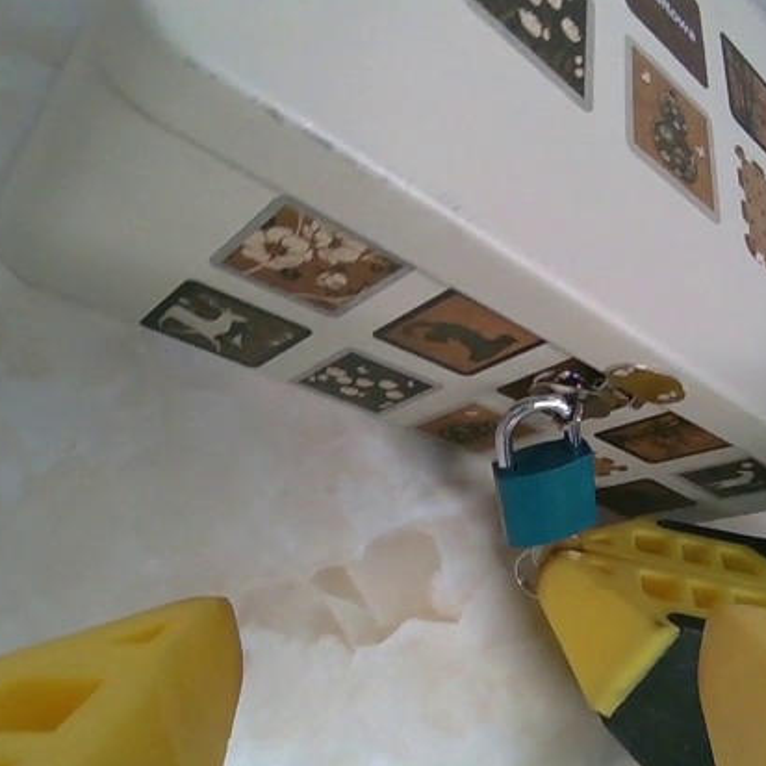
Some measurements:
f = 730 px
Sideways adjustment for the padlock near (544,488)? 18 millimetres to the right, more or less.
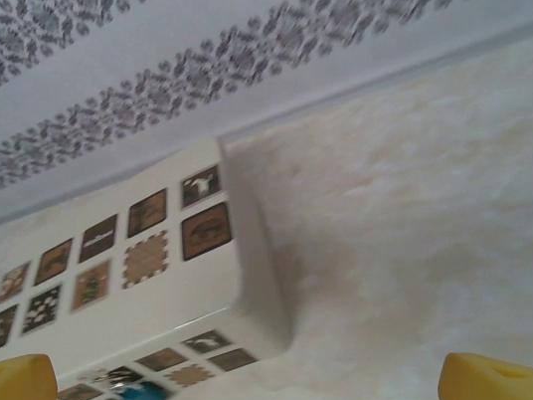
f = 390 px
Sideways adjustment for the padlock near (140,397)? 77 millimetres to the left, more or less.
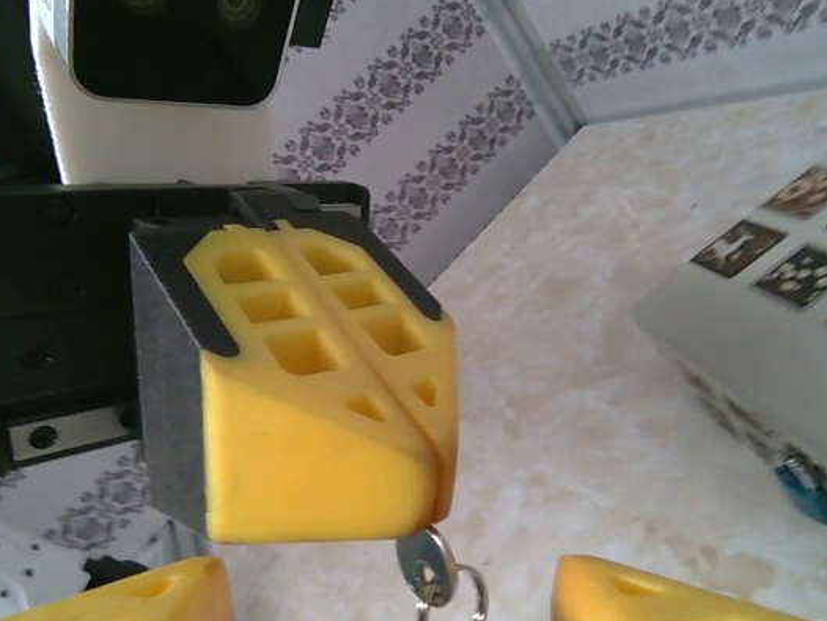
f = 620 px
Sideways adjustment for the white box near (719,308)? 176 millimetres to the right, more or less.
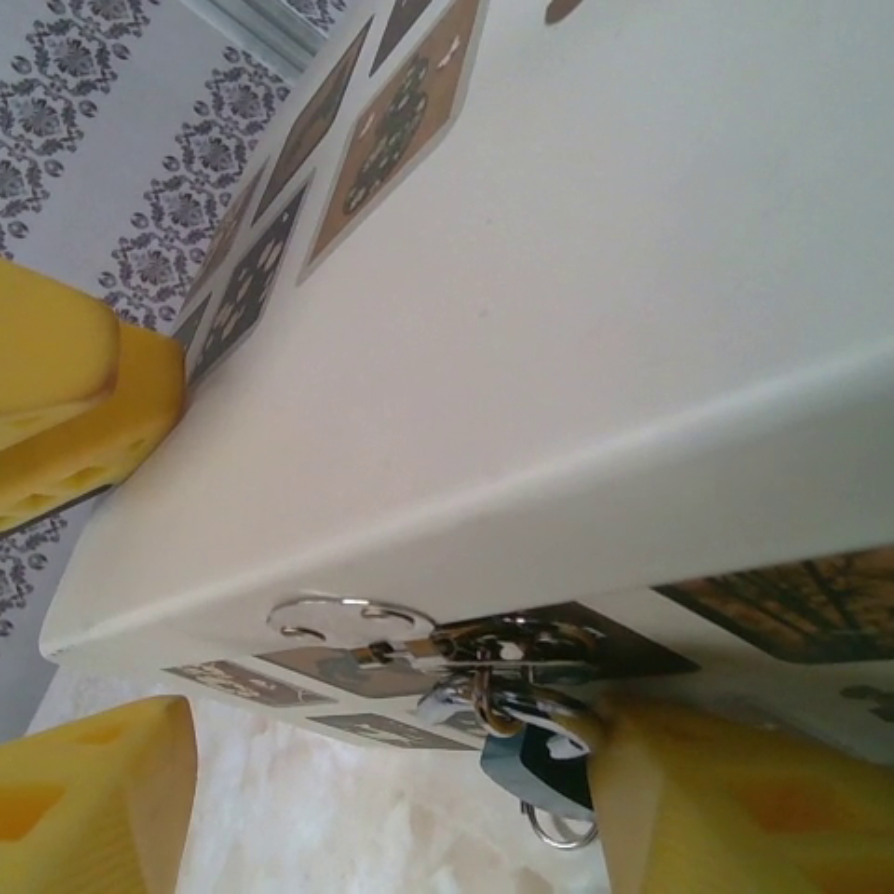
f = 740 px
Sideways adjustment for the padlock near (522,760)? 16 millimetres to the right, more or less.
